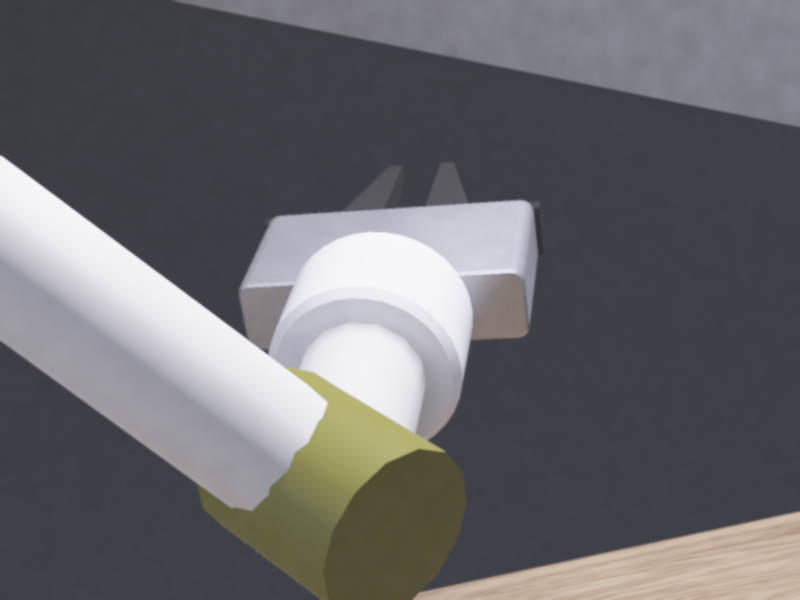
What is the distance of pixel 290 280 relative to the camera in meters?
0.606

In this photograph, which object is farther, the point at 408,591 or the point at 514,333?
the point at 514,333

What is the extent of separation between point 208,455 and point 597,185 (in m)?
2.769

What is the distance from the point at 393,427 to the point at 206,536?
5.087 ft

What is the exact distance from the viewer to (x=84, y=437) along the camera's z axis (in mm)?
2194

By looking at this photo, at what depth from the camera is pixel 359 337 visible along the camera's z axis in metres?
0.543

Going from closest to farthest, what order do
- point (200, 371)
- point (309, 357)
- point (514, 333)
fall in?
point (200, 371), point (309, 357), point (514, 333)

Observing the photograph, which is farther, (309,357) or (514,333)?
(514,333)

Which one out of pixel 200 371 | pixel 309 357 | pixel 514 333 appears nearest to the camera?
pixel 200 371

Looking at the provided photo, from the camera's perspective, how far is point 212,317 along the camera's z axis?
0.487 meters

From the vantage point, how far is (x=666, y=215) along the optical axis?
3070 millimetres

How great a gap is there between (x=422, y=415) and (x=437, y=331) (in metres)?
0.035

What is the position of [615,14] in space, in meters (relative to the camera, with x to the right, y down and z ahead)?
(0.505, -0.669, 3.705)

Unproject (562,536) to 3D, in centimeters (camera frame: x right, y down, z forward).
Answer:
(21.0, 30.6, 204.6)

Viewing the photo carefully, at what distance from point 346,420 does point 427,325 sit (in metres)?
0.075

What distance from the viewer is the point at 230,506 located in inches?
19.37

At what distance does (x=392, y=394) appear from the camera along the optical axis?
52.1 cm

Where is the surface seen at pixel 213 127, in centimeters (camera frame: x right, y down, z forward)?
(-39.6, -36.7, 336.1)

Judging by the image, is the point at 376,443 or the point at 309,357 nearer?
the point at 376,443

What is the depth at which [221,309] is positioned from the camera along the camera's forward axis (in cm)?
258.0

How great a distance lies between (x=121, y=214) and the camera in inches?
114.48

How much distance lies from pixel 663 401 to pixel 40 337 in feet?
6.541

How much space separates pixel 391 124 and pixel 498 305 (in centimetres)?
287.8
